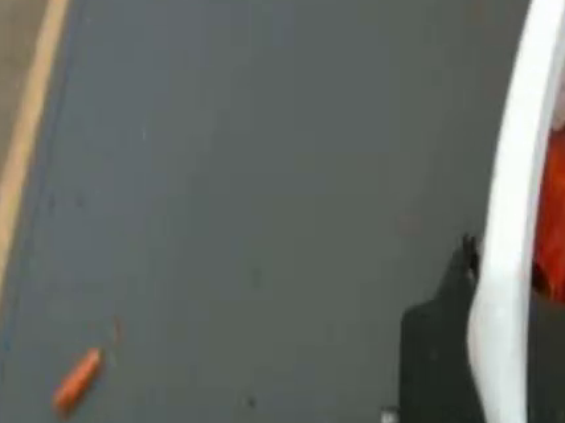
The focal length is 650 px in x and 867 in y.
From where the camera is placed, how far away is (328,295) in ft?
0.57

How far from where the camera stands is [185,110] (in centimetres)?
18.7

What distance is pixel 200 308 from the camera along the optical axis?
166 mm

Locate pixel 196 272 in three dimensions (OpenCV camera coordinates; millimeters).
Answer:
(-21, 12, 170)

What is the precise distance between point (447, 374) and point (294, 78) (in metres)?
0.11

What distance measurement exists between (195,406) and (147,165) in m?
0.05

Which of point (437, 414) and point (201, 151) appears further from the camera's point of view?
point (201, 151)

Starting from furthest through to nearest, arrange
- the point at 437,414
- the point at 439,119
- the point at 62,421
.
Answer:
1. the point at 439,119
2. the point at 62,421
3. the point at 437,414

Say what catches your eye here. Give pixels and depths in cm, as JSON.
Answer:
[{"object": "small orange crumb", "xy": [78, 378], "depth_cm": 15.5}]

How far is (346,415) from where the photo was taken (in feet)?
0.53

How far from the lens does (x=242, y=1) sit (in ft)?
0.67

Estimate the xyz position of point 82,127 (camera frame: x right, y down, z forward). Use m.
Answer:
(-0.049, -0.015, 0.180)

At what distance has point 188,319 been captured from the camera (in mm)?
165

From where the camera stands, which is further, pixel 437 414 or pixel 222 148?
pixel 222 148

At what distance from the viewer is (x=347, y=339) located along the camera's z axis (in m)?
0.17

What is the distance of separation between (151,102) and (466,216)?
0.09 metres

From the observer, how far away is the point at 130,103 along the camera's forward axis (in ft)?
0.61

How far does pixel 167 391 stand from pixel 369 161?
0.08 metres
